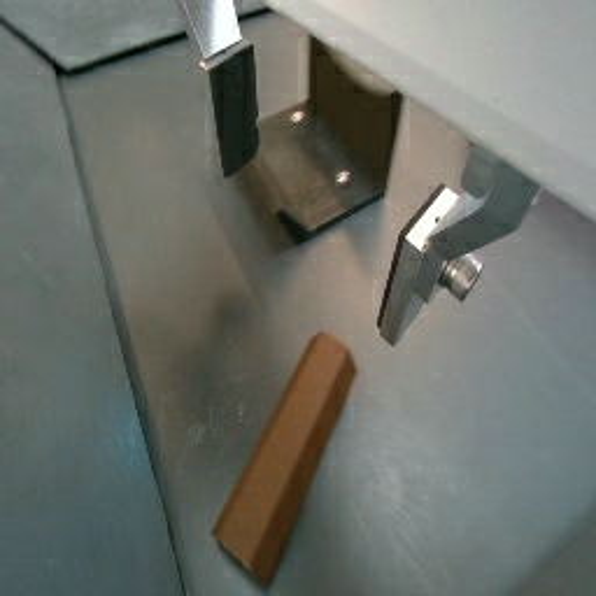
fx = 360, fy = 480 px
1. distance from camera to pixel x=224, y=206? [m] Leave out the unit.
0.31
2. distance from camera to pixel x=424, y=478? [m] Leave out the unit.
0.20
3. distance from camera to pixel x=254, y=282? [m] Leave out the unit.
0.27
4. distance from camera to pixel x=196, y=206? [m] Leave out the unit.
0.31
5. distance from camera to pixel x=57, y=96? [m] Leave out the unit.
0.37
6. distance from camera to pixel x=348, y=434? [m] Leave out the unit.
0.22
